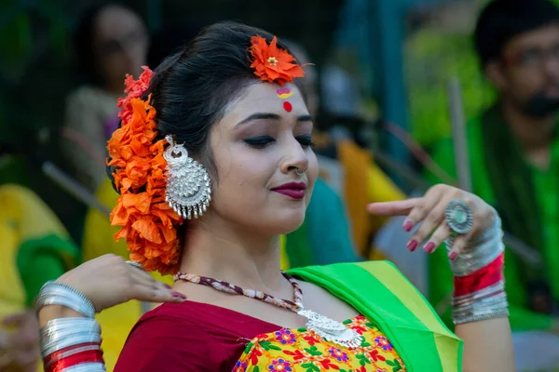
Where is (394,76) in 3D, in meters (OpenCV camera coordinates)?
(0.76, -0.72, 12.04)

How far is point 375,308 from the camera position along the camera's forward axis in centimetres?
462

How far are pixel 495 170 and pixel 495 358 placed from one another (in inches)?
183

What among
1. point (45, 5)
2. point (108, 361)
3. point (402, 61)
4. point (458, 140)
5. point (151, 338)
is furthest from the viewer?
point (402, 61)

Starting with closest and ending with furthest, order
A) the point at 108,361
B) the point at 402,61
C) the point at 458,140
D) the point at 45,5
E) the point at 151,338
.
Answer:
the point at 151,338 → the point at 108,361 → the point at 458,140 → the point at 45,5 → the point at 402,61

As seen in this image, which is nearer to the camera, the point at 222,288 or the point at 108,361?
the point at 222,288

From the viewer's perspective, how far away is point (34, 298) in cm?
725

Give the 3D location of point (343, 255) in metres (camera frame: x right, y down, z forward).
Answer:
(0.28, 0.30, 7.91)

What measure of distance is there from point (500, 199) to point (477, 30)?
1112 mm

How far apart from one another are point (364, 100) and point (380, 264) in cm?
730

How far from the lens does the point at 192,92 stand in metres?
4.45

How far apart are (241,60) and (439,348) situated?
0.87 meters

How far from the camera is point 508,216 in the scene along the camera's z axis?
363 inches

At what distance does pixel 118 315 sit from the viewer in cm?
714

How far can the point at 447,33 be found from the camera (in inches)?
513

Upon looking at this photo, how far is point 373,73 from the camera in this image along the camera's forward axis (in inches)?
479

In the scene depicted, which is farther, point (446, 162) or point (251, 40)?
point (446, 162)

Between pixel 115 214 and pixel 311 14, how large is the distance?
7.52 m

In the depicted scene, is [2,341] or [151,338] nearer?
[151,338]

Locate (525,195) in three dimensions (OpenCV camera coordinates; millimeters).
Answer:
(1243, 49, 9196)

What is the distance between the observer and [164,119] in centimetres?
448

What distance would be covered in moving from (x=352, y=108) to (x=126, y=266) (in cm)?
854

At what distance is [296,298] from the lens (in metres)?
4.59
